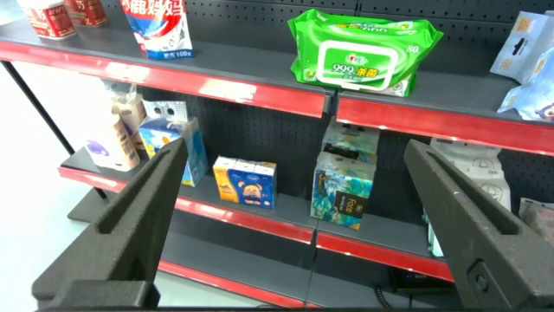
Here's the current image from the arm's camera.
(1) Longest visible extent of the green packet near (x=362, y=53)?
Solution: 18.9 centimetres
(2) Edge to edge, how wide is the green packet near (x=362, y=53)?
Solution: 10.8 centimetres
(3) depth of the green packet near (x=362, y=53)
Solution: 42.2 centimetres
